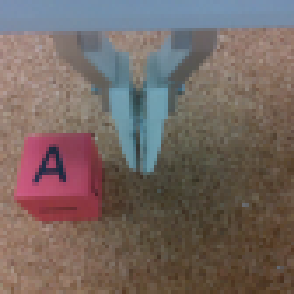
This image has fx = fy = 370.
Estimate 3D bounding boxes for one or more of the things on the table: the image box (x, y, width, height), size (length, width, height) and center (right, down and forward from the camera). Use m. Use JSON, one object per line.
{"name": "red letter cube", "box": [14, 133, 88, 87], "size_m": [0.035, 0.034, 0.035], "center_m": [-0.042, 0.018, 0.193]}

